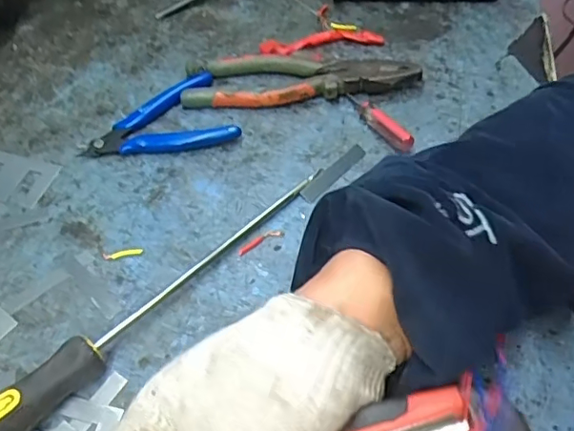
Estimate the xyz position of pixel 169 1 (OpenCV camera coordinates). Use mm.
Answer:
(-119, -216, 557)

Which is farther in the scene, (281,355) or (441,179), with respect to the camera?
(441,179)

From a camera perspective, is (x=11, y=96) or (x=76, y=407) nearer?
(x=76, y=407)

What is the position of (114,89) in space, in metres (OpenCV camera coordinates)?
(-0.149, -0.109, 0.477)

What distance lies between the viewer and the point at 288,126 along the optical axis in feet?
1.443

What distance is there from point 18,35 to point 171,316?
347 mm

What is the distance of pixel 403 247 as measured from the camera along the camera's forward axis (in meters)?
0.243

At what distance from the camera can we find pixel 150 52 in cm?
50.8

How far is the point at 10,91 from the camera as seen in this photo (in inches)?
18.83

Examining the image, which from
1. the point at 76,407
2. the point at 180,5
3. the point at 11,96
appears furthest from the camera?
the point at 180,5

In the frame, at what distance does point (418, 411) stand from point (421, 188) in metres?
0.103

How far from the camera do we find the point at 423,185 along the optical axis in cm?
27.0

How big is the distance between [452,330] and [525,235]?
0.061 m

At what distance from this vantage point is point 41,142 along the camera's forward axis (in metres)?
0.442

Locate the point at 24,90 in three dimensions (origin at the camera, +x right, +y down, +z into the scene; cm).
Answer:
(-22.8, -10.9, 47.9)

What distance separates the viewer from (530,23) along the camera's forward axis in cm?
51.9

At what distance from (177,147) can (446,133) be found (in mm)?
211

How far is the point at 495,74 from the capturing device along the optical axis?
479mm

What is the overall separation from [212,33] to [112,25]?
0.326 feet

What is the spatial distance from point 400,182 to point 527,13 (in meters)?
0.356

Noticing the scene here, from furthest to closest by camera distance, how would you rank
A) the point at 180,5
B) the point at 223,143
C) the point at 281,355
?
the point at 180,5 > the point at 223,143 > the point at 281,355

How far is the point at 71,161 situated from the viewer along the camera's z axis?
427 mm
